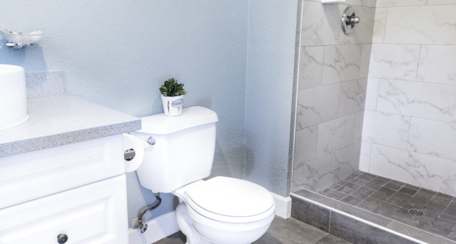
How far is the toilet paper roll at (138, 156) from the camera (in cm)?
132.4
